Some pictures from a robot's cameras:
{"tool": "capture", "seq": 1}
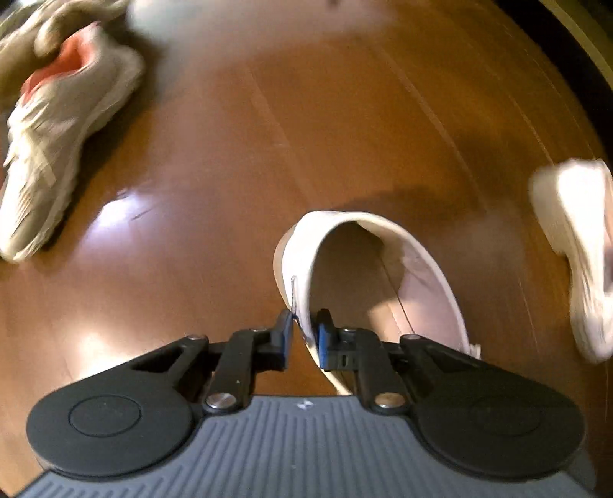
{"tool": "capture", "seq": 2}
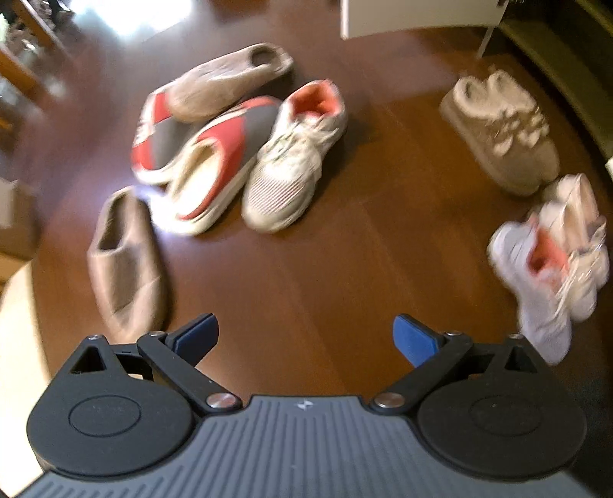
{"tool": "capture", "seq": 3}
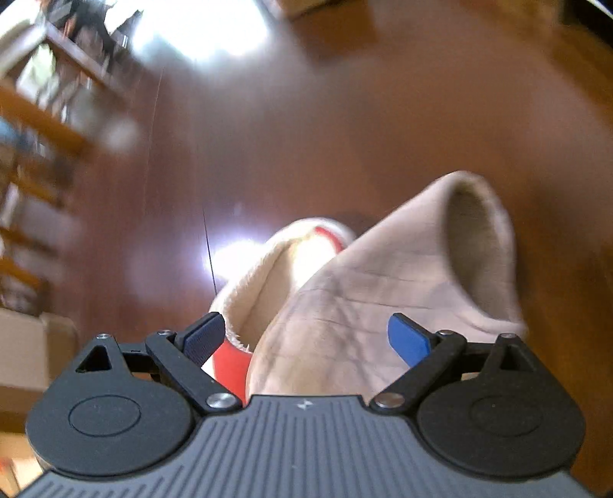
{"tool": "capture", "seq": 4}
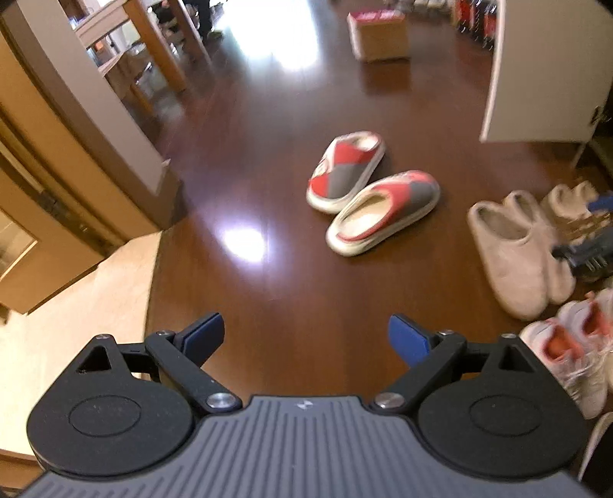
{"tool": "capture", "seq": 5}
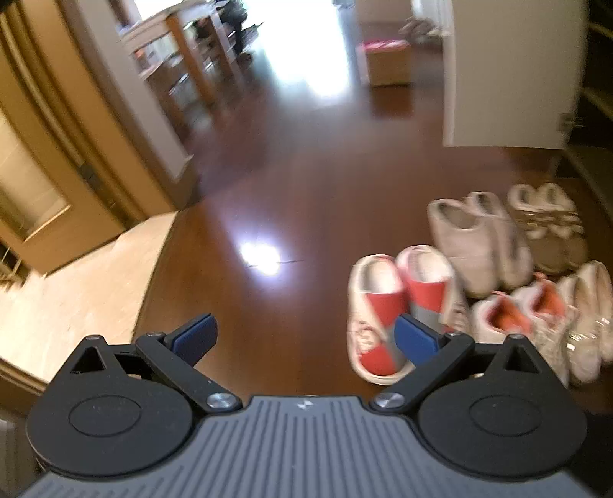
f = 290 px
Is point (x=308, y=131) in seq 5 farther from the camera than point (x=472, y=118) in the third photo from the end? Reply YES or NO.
YES

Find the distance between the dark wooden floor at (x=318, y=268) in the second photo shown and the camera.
approx. 421 millimetres

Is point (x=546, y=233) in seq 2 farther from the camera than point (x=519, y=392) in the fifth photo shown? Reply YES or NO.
YES

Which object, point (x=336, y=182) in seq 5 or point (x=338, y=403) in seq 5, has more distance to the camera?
point (x=336, y=182) in seq 5

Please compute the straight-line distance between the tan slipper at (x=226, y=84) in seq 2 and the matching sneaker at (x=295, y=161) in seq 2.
approx. 173 millimetres

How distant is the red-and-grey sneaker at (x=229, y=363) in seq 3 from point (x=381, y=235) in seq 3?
approx. 142 millimetres

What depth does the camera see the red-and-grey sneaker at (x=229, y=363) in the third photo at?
approx. 196 millimetres

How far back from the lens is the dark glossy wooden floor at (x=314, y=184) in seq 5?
approx. 836 millimetres

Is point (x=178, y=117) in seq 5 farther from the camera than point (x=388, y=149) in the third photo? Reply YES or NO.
YES

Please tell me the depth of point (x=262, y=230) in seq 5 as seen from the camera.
approx. 775 millimetres

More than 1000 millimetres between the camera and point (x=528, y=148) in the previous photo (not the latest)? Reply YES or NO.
NO

